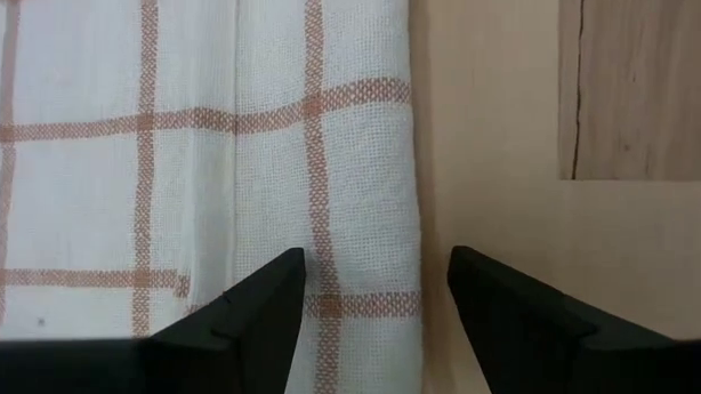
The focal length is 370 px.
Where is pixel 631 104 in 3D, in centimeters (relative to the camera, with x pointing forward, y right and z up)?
(10.1, 7.7, 2.5)

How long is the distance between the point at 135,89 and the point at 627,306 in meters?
0.168

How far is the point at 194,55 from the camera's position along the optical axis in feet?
0.397

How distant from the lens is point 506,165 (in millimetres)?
107

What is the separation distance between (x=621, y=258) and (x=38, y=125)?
200mm

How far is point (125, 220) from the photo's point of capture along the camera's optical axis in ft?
0.417

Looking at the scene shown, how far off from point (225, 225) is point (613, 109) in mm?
119

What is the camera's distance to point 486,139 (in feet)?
0.355

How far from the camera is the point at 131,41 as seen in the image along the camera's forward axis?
130mm

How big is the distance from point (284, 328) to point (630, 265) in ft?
0.307

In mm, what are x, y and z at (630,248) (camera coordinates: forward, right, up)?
(100, 77, -14)

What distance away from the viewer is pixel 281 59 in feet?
0.381

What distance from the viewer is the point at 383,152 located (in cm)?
10.4

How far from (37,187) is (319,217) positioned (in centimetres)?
11.2

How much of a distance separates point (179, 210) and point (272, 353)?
6.9 centimetres

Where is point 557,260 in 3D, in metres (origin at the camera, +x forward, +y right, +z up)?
(0.103, 0.058, -0.018)

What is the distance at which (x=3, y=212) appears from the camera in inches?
5.43

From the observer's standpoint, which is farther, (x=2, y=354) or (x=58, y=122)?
(x=58, y=122)

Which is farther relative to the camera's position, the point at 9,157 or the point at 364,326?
the point at 9,157

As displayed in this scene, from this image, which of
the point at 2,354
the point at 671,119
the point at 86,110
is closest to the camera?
the point at 2,354

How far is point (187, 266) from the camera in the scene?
0.120 meters

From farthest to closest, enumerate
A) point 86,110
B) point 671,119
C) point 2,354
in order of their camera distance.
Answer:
point 86,110, point 671,119, point 2,354

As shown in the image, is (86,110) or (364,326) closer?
(364,326)
